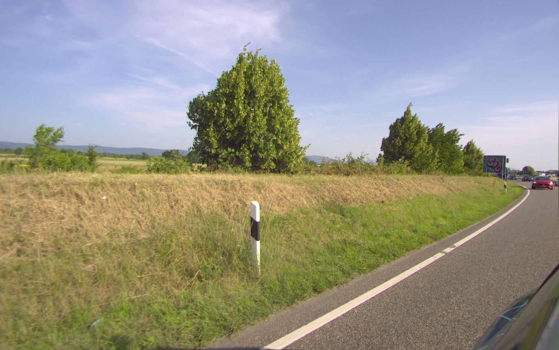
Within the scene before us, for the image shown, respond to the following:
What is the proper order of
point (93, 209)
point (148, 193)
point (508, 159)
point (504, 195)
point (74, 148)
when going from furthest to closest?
point (508, 159) > point (74, 148) > point (504, 195) > point (148, 193) > point (93, 209)

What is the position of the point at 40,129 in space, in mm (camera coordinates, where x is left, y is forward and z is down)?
(20879, 25645, -3572)

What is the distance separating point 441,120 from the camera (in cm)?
2977

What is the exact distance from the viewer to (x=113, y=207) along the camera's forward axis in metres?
3.95

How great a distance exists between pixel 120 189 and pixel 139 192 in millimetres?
250

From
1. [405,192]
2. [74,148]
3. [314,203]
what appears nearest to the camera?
[314,203]

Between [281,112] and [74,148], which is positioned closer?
[281,112]

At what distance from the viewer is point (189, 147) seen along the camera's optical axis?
10.4 metres

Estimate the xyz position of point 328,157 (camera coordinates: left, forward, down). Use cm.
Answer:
(-246, 1349, -64)

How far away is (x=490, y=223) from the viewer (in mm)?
8785

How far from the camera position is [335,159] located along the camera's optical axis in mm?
13637

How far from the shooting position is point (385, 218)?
7401 mm

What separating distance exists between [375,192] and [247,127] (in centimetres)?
435

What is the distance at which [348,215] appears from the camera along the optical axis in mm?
6752

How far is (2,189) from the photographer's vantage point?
3.50 m

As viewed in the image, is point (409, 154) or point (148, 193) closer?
point (148, 193)

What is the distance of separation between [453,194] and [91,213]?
546 inches

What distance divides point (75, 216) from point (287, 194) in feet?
12.5

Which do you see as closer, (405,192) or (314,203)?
(314,203)

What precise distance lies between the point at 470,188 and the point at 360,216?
13.1 metres

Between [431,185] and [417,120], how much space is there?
31.9ft

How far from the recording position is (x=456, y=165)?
1136 inches

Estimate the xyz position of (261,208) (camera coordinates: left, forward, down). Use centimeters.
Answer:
(26, 544, 67)
